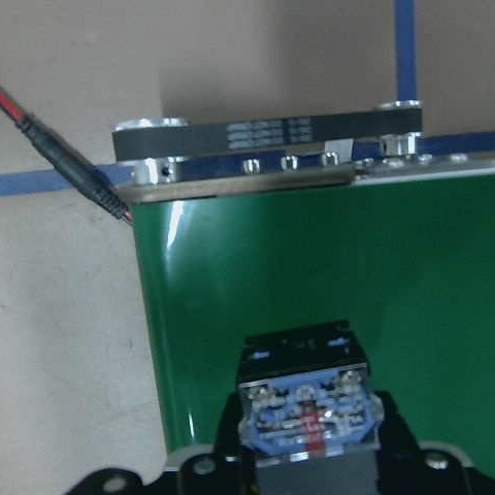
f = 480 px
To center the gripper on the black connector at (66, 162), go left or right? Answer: Left.
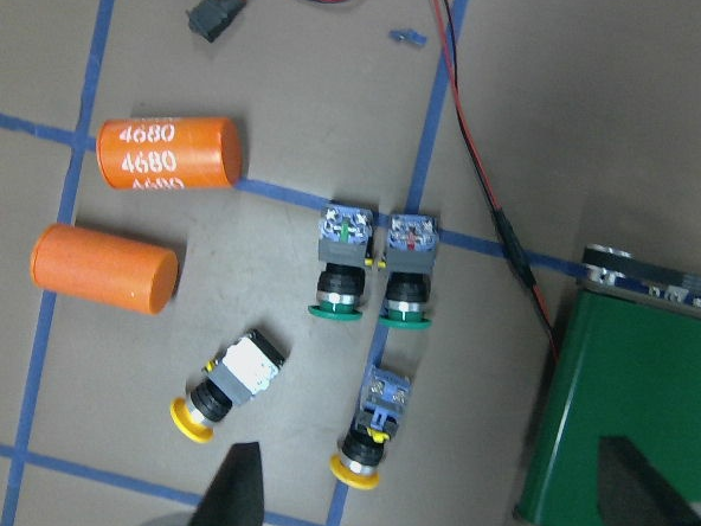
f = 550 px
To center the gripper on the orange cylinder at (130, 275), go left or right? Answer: Left.
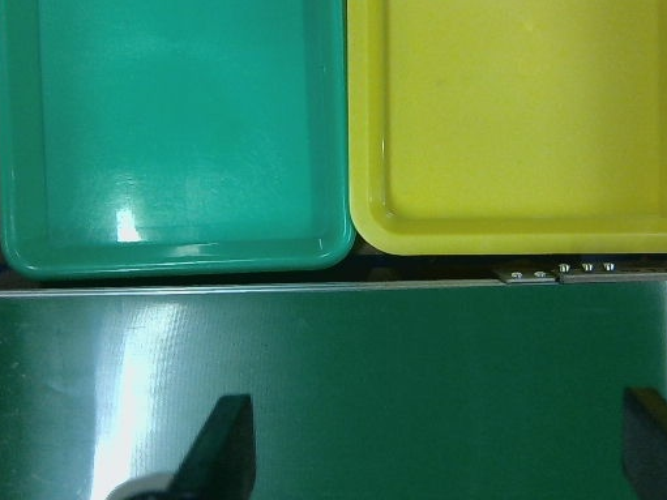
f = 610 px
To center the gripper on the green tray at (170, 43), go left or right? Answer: Left.
